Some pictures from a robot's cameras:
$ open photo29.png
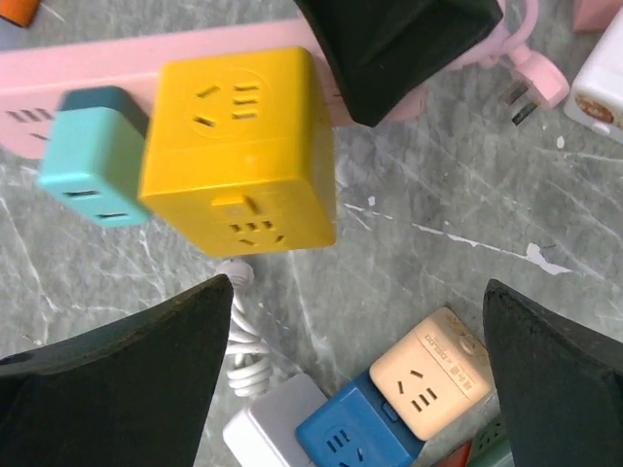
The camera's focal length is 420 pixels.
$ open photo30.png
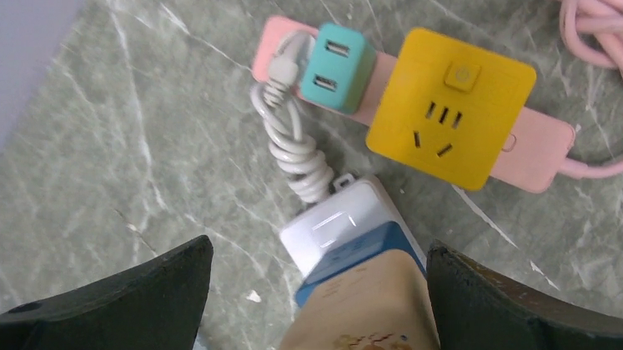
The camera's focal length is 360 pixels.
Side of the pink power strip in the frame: right.
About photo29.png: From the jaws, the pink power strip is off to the left as seen in the photo.
